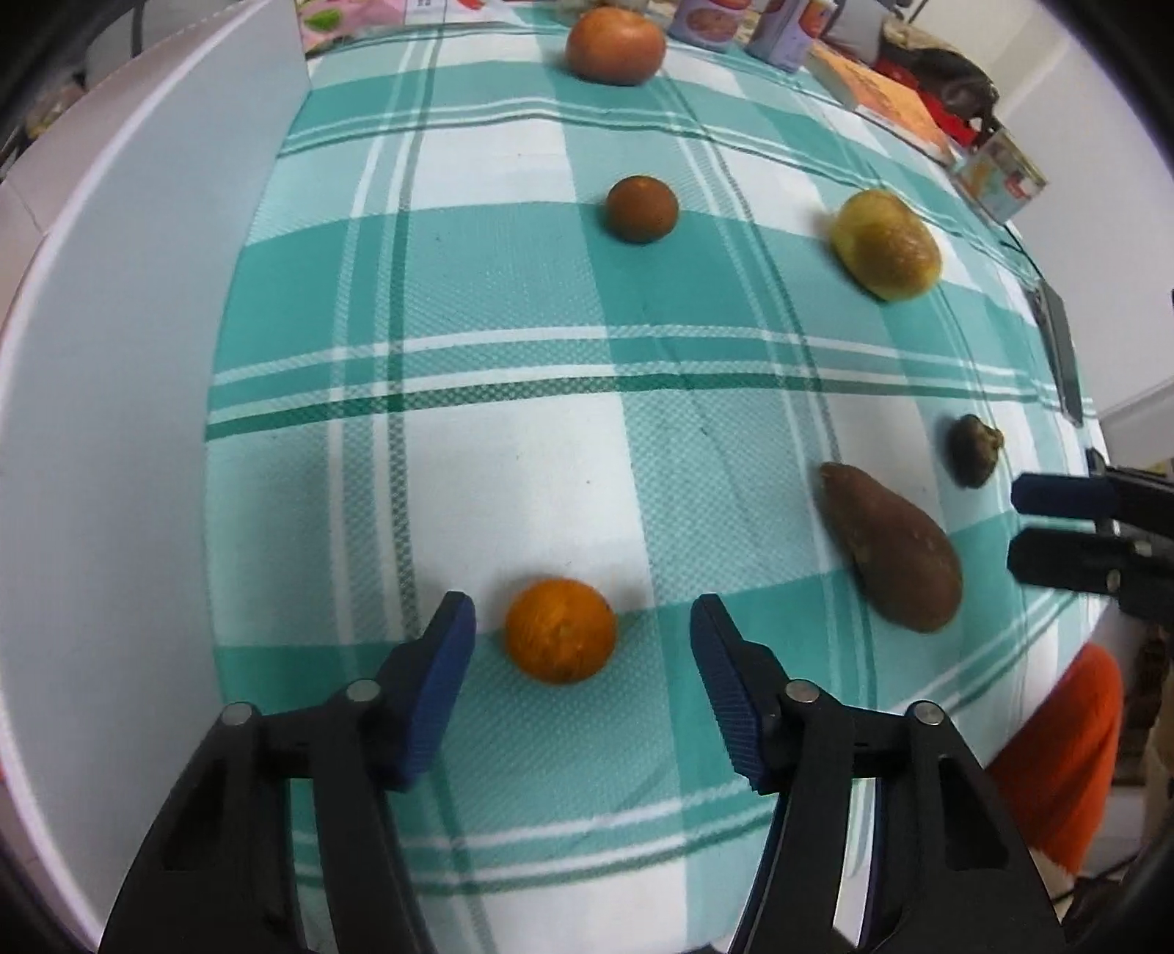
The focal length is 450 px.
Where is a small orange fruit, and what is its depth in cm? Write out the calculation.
Position in the image: (560, 627)
Edge pixels: (505, 631), (616, 631)
Size in pixels = 616 − 505 = 111 px
Real size ≈ 3.1 cm
Depth = focal length × real size ÷ size in pixels = 450 × 3.1 ÷ 111 = 12.6 cm
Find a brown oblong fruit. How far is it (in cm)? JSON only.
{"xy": [907, 564], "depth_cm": 13.5}
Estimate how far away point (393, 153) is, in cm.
17.4
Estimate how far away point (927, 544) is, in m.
0.133
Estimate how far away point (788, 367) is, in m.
0.177
